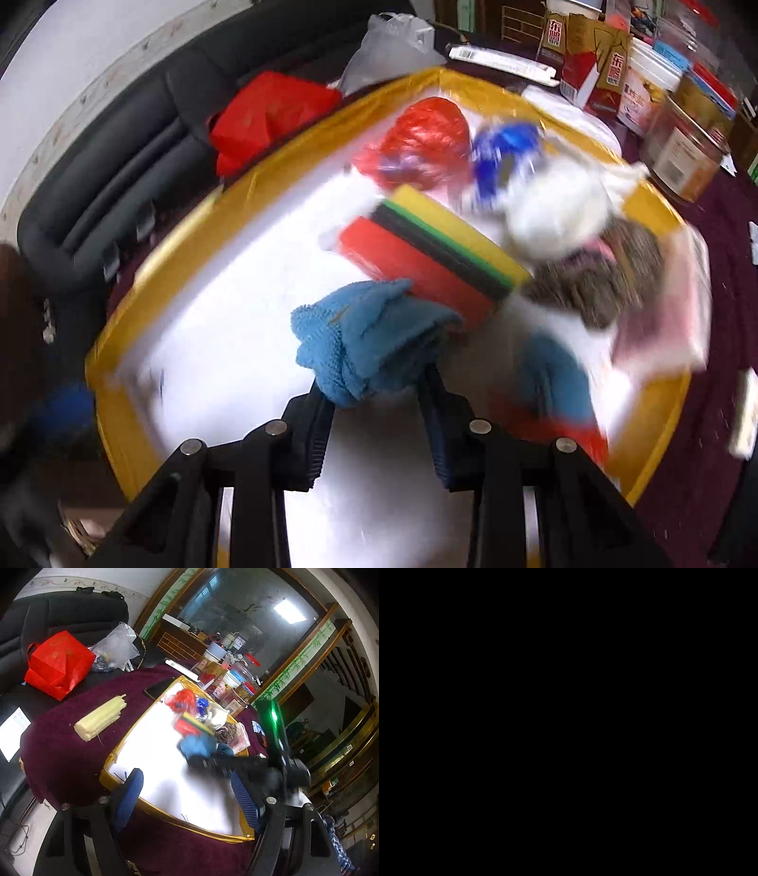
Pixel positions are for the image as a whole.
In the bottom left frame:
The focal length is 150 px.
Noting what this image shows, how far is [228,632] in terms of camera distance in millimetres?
1193

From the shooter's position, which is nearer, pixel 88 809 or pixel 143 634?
pixel 88 809

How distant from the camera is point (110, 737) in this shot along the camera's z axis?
7.26 inches

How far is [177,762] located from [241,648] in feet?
4.788

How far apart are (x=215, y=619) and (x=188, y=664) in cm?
107.4

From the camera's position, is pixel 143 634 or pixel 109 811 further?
pixel 143 634

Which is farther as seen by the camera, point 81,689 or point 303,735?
point 303,735

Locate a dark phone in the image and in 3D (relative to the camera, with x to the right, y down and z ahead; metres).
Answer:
(159,688), at (-0.067, -0.103, 0.335)

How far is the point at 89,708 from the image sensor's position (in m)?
0.188

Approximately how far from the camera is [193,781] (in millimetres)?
217

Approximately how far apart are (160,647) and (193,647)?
34.5 cm

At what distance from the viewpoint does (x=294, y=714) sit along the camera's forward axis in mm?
4091

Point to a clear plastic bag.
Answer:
(118, 644)

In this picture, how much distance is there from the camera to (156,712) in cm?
26.3

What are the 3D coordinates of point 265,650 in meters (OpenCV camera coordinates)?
(0.792, -0.813, 1.155)

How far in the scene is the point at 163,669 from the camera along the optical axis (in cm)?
41.5

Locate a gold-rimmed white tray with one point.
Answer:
(123, 779)

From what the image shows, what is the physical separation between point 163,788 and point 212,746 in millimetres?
108

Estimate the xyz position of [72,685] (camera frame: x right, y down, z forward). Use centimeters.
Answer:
(-49.9, -20.1, 46.5)

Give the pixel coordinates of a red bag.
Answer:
(57, 665)

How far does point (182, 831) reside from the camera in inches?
6.08
